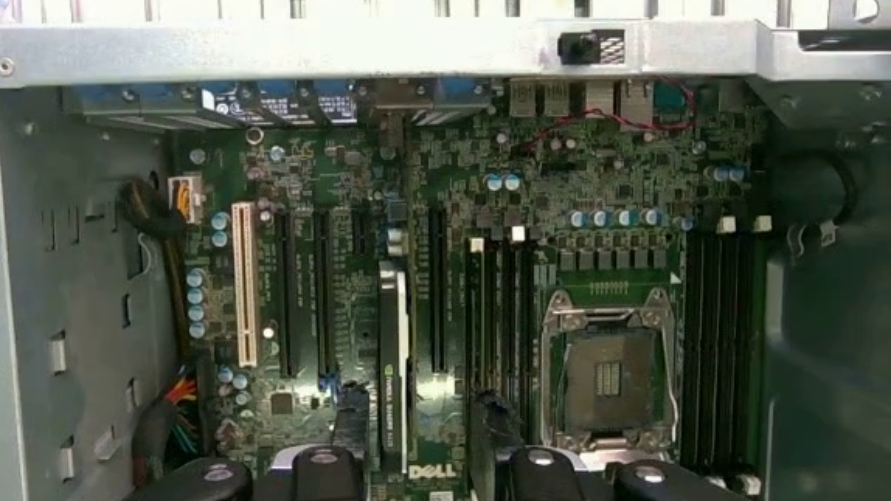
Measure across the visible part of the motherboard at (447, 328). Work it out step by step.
Real size ~ 27.4 cm
Endpoints: (190, 332), (688, 325)
Size in pixels = sqrt((688 - 190)**2 + (332 - 325)**2) = 498 px
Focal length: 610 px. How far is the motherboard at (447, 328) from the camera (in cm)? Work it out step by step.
Distance = focal length * real size / size in pixels = 610 * 27.4 / 498 = 33.6 cm
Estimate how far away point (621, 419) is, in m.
0.343
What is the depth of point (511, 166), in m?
0.329
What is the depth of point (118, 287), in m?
0.260
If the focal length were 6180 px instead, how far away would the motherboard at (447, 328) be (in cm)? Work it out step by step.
Distance = focal length * real size / size in pixels = 6180 * 27.4 / 498 = 340.0 cm
